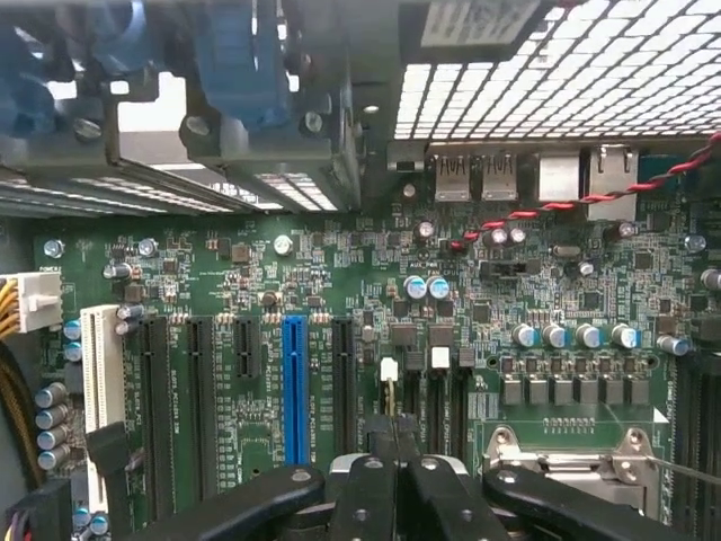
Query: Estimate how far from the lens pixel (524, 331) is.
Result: Approx. 0.179 m.
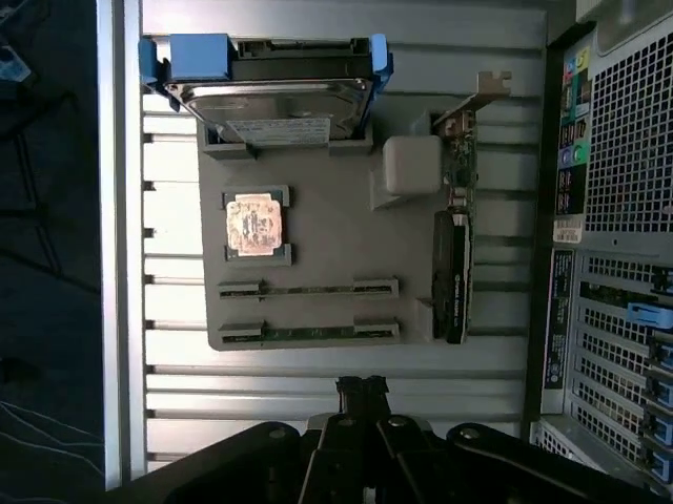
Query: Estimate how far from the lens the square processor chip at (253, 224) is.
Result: Approx. 0.332 m.
